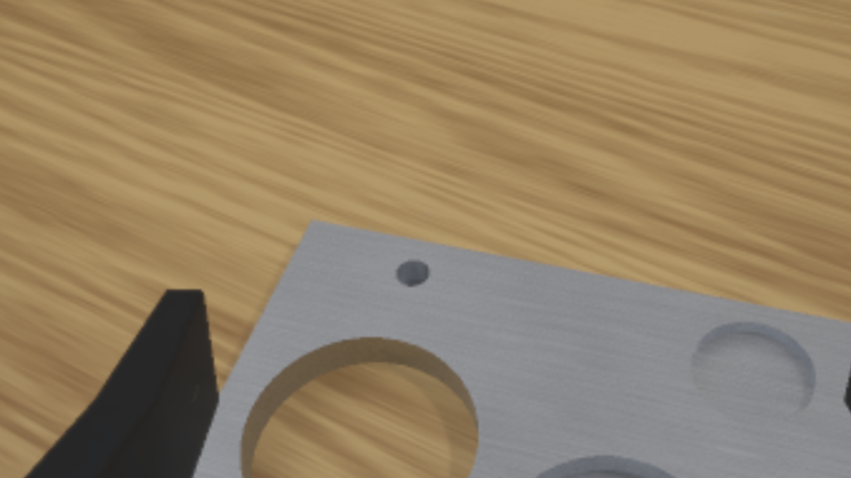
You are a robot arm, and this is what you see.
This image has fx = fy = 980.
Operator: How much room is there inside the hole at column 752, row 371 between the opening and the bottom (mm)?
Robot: 3
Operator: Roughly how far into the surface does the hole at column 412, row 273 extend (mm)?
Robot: 7
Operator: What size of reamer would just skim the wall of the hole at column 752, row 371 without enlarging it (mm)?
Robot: 23
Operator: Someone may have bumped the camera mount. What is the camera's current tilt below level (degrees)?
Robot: 49
